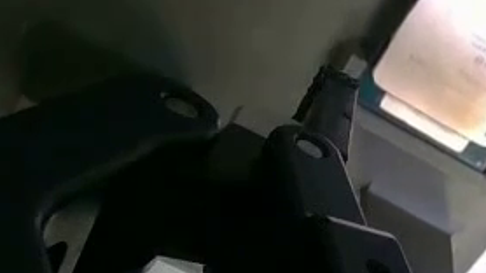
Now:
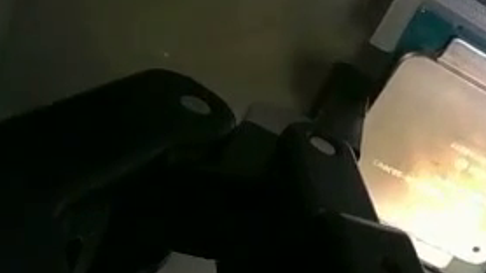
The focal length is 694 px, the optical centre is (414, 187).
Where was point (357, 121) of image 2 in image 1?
[402, 17]
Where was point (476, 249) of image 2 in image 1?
out of view
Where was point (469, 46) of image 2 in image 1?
out of view
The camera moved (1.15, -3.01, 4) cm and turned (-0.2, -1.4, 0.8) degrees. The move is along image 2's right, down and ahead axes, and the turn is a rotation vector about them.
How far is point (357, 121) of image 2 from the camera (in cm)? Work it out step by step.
Same point in image 1: (402, 17)
Lens distortion: small
Corrected for the turn = (402, 17) rotated by (0.2, 1.4, -0.8) degrees = (417, 15)
Disparity in y = 15 - 121 = -106 px
Pixels from centre = 15 - 187 = -172 px
Depth = (focal length * move down - pixels from centre * move ahead) / disparity = (694 * (-3.01) - (-172) * 4) / (-106) = (-2088.94 - (-688)) / (-106) = -1400.94 / (-106) = 13.2 cm
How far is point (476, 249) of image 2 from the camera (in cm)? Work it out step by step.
Same point in image 1: out of view, so can't triangulate
Depth by eye ~ 15.7 cm
